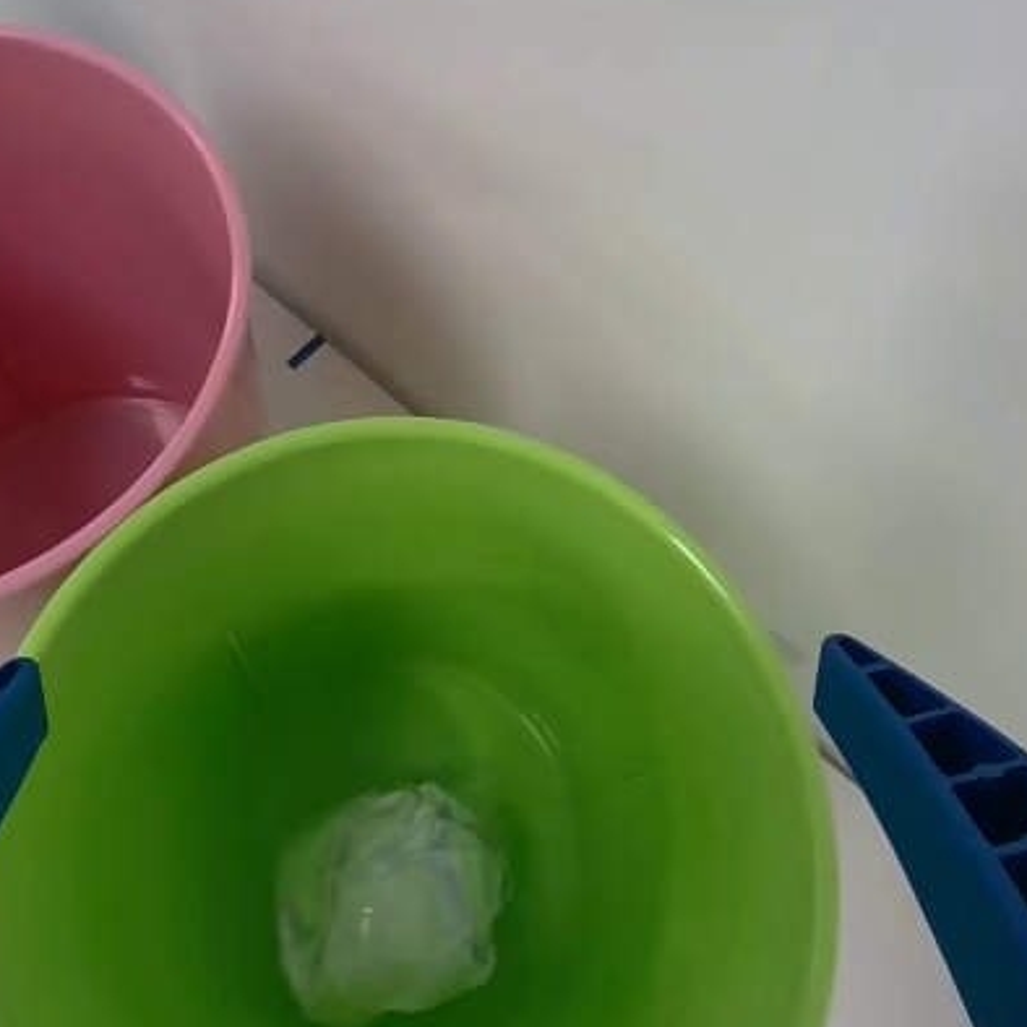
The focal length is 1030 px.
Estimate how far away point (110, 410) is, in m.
0.437
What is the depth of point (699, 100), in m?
0.246
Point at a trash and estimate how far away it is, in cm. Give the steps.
Pixel: (389, 903)
Opposite edges: (277, 933), (505, 876)
Size in the image = sqrt((505 - 277)**2 + (933 - 876)**2) = 235 px
Real size ~ 7.7 cm
Depth = focal length * real size / size in the image = 1030 * 7.7 / 235 = 33.7 cm
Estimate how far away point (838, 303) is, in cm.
25.6
